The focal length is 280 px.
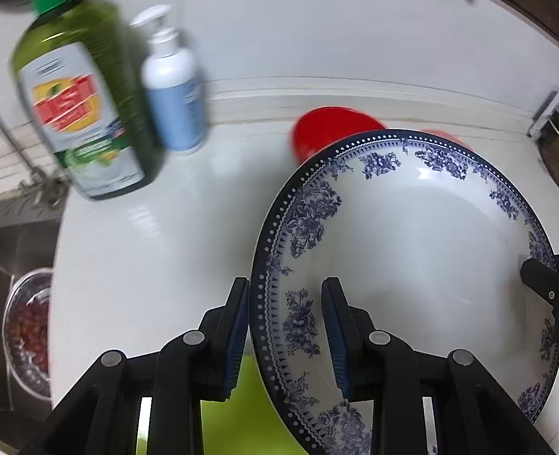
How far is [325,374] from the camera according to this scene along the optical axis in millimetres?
110

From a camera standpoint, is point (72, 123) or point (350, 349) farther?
point (72, 123)

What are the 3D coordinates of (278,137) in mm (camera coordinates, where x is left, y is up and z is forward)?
(1, 113, 343)

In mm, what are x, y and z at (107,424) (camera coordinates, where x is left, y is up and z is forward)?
(40, -46, 44)

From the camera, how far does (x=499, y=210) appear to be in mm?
157

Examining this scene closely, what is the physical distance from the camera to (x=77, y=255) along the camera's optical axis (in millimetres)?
248

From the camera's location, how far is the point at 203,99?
1.019 ft

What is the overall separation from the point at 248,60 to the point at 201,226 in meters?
0.20

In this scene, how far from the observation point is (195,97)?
254 millimetres

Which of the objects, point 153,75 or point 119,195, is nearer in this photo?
point 153,75

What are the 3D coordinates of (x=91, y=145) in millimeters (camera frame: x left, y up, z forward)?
(171, 71, 206)

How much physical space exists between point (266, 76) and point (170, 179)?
169 mm

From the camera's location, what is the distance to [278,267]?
0.390 ft

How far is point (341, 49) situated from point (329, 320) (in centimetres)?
31.3

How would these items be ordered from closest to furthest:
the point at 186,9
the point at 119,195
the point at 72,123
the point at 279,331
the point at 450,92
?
1. the point at 279,331
2. the point at 72,123
3. the point at 186,9
4. the point at 119,195
5. the point at 450,92

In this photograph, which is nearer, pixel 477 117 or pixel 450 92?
pixel 450 92

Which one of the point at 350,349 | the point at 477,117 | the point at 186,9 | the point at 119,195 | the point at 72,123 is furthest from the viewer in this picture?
the point at 477,117

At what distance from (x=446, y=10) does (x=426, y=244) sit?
0.31 meters

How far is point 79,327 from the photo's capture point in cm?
21.4

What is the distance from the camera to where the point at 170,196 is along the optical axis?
0.29 m

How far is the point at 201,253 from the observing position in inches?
10.39

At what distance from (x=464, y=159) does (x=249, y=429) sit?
263mm

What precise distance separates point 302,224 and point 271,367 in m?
0.07
